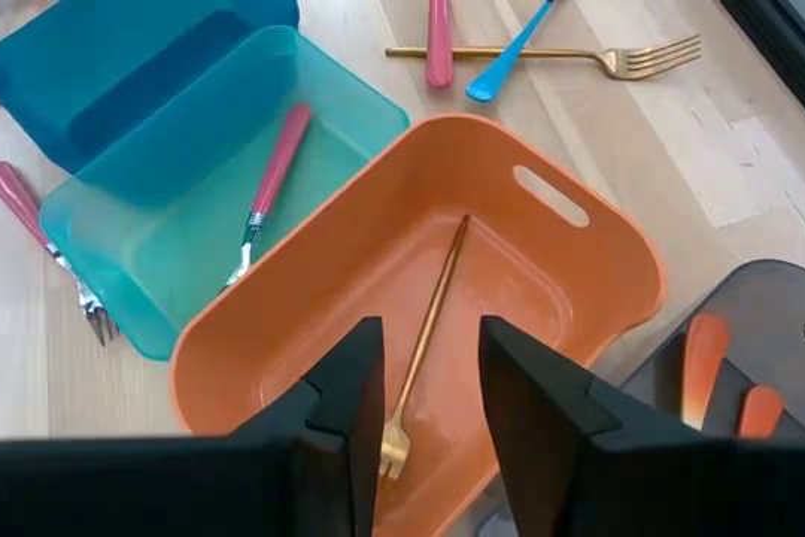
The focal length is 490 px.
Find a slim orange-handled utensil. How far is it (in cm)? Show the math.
Position in the image: (764, 404)
Edge pixels: (742, 409), (780, 416)
Apparent size = √((780 - 742)² + (416 - 409)²) = 39 px
Actual size ≈ 1.9 cm
Distance = focal length · actual size / apparent size = 490 · 1.9 / 39 = 23.9 cm
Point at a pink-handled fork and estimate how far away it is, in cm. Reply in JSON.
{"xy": [2, 178], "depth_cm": 34.8}
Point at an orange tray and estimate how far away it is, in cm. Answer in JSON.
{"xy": [562, 276], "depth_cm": 28.2}
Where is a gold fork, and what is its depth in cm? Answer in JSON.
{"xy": [631, 64], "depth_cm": 34.3}
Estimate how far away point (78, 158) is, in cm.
33.6
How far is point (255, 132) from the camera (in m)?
0.349
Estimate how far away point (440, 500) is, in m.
0.244
